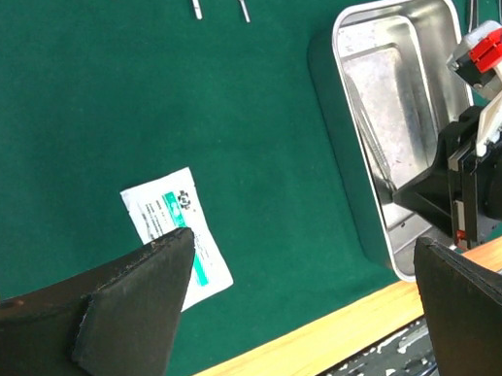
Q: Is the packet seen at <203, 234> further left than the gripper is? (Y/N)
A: Y
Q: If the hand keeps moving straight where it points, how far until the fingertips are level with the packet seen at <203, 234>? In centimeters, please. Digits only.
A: 7.0
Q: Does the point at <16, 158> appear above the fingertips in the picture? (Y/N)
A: Y
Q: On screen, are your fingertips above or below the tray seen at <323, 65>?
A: below
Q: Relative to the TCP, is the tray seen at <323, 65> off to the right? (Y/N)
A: Y
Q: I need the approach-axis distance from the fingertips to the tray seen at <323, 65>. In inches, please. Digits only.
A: 7.4
